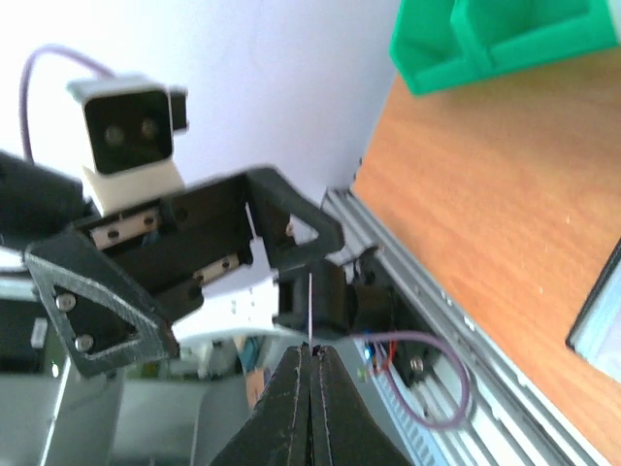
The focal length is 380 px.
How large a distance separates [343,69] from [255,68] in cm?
14.6

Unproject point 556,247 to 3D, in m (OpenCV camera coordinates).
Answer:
(0.203, 0.014, 0.308)

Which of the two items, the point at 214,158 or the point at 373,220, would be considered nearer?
the point at 373,220

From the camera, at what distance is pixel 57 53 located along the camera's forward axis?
0.52 meters

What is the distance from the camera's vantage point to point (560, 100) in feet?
1.07

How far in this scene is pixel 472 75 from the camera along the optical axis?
38.2cm

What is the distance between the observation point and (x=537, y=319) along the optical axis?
1.028 feet

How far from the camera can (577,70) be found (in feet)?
1.04

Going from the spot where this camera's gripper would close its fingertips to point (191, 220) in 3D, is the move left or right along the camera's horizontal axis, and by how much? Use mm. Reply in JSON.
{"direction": "left", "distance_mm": 66}

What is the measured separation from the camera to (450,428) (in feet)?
1.22

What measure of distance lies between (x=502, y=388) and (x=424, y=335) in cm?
9.2

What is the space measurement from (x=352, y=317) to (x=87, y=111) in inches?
13.67

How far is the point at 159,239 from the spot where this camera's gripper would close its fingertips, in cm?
14.6

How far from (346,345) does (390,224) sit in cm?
19.4

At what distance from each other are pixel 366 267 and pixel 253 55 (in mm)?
365

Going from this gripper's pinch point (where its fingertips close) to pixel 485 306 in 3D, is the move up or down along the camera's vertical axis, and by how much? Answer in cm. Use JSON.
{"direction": "down", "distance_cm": 3.9}

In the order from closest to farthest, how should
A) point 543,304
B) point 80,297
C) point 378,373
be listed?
point 80,297 < point 543,304 < point 378,373

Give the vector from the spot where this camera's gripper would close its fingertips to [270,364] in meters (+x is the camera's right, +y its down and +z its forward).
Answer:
(-0.084, 0.263, 0.748)

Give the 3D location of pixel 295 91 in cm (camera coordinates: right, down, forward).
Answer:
(-2.0, -22.9, 63.0)

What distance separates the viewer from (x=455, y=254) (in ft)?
1.34

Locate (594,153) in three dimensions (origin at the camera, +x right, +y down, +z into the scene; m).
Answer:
(0.223, -0.059, 0.293)

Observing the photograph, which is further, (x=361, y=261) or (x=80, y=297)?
(x=361, y=261)

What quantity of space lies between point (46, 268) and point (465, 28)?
379 mm

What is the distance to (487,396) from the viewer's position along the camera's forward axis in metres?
0.34

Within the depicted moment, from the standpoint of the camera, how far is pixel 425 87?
45.4 cm

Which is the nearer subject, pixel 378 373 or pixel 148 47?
pixel 378 373

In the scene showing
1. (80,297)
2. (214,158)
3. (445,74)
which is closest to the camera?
(80,297)
